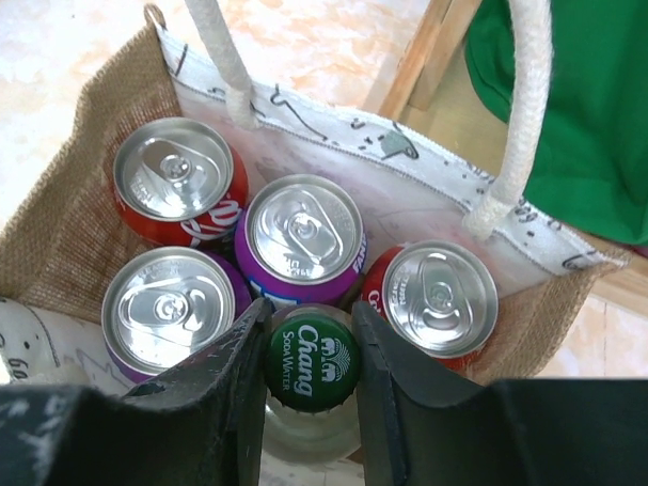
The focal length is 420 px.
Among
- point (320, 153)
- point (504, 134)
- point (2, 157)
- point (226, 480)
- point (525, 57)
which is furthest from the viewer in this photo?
point (504, 134)

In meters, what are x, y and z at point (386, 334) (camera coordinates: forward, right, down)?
(0.109, 0.016, 0.024)

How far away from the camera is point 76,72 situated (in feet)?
1.114

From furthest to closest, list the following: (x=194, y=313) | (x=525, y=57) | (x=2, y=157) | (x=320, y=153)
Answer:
(x=2, y=157) → (x=320, y=153) → (x=194, y=313) → (x=525, y=57)

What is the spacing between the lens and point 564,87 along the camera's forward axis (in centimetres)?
31.7

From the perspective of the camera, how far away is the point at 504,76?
350 millimetres

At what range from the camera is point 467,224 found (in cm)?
17.9

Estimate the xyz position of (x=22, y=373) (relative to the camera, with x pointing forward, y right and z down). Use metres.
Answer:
(0.134, -0.098, 0.042)

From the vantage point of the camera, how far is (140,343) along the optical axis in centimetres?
16.6

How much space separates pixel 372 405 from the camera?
0.344ft

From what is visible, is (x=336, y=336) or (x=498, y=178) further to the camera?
(x=498, y=178)

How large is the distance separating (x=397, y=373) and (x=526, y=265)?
12.5 cm

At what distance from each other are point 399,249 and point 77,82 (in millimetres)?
303

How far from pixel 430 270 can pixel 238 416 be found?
126mm

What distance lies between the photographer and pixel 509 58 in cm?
33.9

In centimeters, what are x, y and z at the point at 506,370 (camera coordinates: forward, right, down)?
(16.0, 7.1, 4.9)

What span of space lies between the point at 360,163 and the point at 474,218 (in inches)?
2.22

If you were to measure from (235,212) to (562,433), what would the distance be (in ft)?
0.595

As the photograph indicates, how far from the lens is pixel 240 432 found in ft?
0.285

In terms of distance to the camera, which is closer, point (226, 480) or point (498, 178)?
point (226, 480)

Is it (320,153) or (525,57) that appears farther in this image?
(320,153)

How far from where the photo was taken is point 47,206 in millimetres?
156

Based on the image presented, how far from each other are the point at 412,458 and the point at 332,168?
155 millimetres
